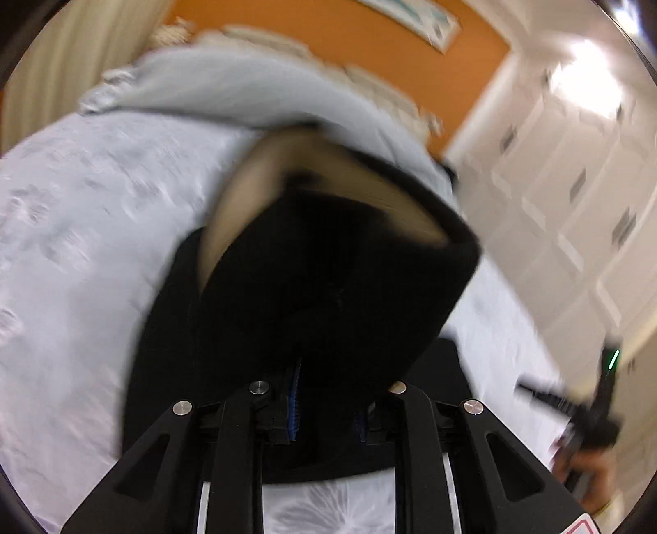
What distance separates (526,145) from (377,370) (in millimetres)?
2194

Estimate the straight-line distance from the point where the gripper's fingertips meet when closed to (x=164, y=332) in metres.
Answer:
0.149

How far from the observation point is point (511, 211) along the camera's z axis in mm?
1448

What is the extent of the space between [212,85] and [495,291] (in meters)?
1.064

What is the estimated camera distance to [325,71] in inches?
50.03

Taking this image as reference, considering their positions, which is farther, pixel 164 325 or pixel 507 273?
pixel 507 273

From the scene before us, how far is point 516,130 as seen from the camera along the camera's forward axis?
138.8 cm

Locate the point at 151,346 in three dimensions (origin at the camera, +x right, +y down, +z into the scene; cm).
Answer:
(-14.6, 5.8, 16.6)

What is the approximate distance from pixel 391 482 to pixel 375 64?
2.190 m

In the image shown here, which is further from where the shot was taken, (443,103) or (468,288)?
(443,103)

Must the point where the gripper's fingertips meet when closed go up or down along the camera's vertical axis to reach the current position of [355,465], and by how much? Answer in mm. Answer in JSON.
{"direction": "down", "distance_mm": 119}

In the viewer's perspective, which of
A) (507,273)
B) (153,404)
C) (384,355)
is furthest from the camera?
(507,273)

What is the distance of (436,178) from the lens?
1.167 meters

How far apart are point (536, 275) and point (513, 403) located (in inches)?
51.97

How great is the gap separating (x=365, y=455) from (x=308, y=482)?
5.1 cm

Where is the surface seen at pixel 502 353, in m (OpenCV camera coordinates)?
(0.361, 0.161, 0.424)

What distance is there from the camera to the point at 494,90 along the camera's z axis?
1.502 meters

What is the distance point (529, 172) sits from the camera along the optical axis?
129.6 centimetres

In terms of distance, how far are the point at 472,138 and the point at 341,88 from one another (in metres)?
1.856

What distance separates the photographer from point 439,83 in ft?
4.984

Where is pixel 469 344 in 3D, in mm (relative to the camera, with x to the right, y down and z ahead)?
(246, 121, 388)

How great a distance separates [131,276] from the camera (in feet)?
0.649

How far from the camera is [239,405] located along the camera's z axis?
6.8 centimetres

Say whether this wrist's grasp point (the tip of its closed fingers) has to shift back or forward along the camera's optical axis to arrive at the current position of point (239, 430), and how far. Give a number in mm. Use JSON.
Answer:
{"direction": "back", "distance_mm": 74}

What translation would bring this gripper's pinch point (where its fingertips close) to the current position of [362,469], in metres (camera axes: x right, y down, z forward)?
(0.027, 0.125, 0.034)

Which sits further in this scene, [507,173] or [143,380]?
[507,173]

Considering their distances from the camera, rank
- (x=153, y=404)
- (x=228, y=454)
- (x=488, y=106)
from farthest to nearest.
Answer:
(x=488, y=106)
(x=153, y=404)
(x=228, y=454)
